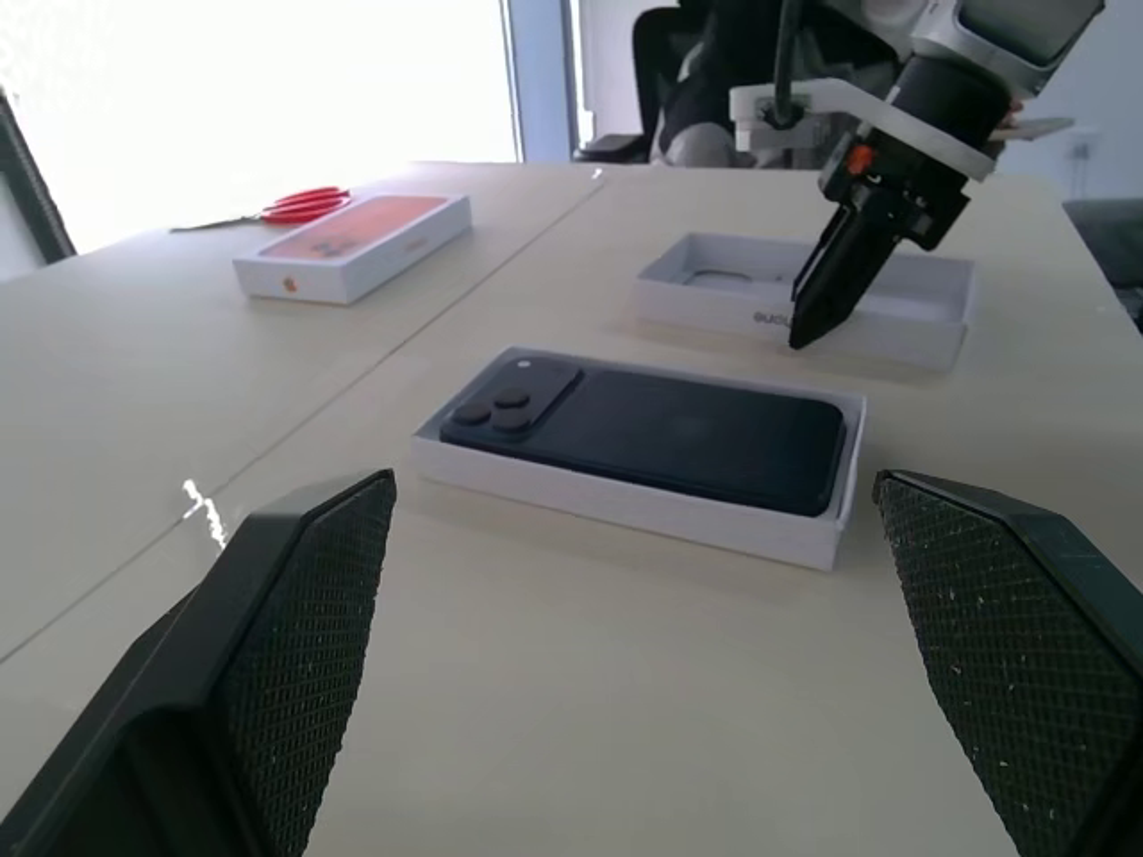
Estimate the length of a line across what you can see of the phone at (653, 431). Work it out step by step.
Real span ≈ 15.1 cm
Edge pixels: (465, 400), (838, 463)
Apparent span = √((838 - 465)² + (463 - 400)²) = 378 px
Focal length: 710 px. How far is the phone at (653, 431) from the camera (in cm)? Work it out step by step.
Distance = focal length · real span / apparent span = 710 · 15.1 / 378 = 28.4 cm
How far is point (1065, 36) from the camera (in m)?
0.267
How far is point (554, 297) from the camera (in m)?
0.456
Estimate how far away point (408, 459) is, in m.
0.309
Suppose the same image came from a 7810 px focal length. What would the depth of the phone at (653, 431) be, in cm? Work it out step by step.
Distance = focal length · real span / apparent span = 7810 · 15.1 / 378 = 312.0 cm
